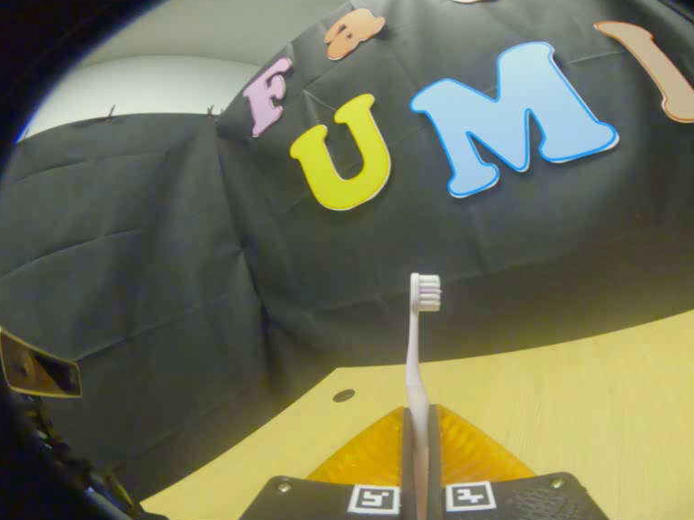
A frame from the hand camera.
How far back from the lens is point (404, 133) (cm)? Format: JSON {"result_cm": 61.4}
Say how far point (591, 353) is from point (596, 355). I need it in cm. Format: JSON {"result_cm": 1.4}
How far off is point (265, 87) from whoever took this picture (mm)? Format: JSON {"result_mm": 923}
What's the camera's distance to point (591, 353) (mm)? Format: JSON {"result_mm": 326}
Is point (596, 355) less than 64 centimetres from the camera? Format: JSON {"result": true}
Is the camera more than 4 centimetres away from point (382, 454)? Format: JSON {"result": true}
